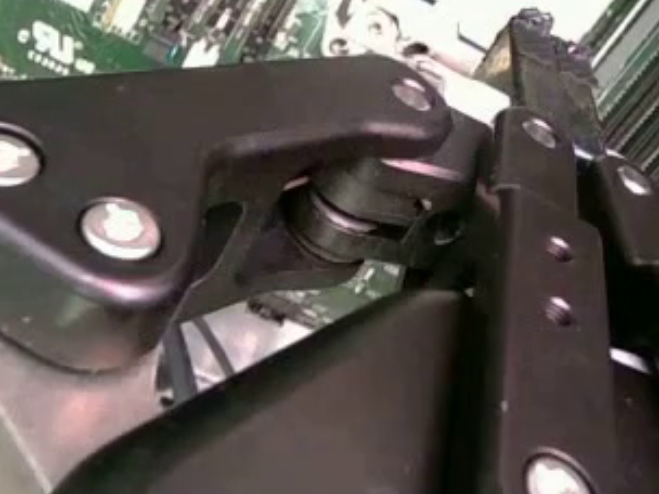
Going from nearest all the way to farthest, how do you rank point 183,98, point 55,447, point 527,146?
point 55,447 → point 183,98 → point 527,146

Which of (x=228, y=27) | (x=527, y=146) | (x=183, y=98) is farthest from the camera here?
(x=228, y=27)

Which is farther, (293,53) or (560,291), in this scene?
(293,53)

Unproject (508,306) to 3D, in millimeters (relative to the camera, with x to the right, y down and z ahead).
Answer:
(16, 5, 79)

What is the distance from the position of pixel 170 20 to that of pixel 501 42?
9.0 centimetres

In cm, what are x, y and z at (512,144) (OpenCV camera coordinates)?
(2.4, -1.3, 11.1)

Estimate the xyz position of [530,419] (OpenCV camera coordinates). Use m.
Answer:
(0.016, 0.013, 0.067)

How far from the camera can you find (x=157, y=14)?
0.693 ft

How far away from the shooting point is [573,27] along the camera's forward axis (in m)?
0.204

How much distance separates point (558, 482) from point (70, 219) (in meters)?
0.042

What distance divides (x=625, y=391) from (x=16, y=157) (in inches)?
2.41

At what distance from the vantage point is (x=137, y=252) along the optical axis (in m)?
0.072

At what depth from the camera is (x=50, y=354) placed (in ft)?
0.239

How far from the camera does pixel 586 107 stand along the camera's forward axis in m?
0.138

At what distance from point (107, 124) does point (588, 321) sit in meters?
0.049

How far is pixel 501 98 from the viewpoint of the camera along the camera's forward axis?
14.0cm

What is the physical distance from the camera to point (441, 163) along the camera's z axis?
0.112m

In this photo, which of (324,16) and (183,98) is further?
(324,16)

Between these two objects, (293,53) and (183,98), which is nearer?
(183,98)

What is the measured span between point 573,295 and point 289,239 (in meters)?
0.041

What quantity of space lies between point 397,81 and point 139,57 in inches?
5.48

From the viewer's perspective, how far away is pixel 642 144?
228mm

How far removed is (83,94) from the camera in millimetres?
85
